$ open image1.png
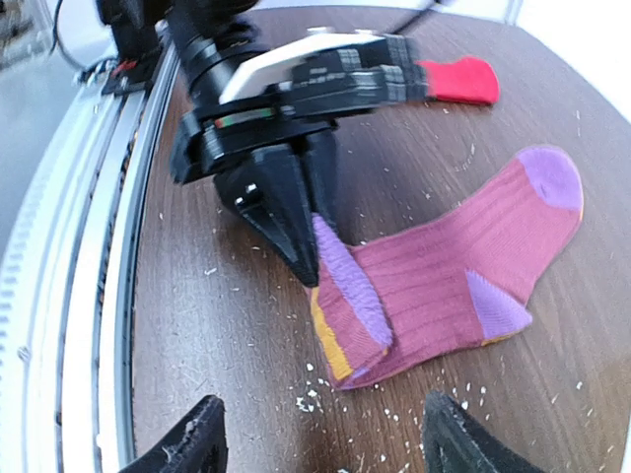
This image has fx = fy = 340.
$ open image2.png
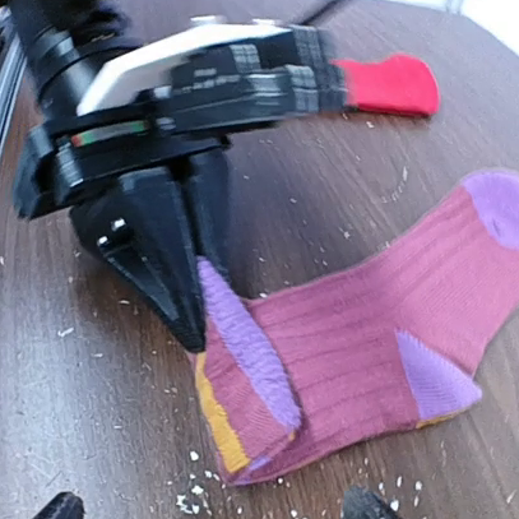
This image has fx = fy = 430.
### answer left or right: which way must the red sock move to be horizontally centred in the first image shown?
left

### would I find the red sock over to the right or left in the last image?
right

